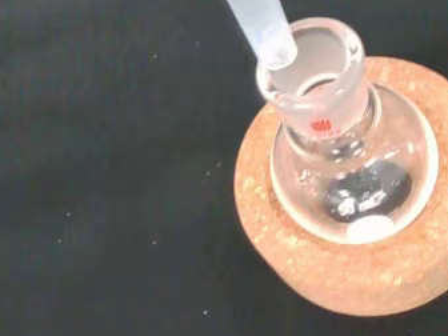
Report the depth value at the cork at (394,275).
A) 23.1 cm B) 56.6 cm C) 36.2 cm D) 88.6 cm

A)

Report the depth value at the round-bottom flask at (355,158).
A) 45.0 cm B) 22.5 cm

B)

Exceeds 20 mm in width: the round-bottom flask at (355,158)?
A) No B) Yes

B)

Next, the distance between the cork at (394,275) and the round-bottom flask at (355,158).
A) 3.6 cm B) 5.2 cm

A)

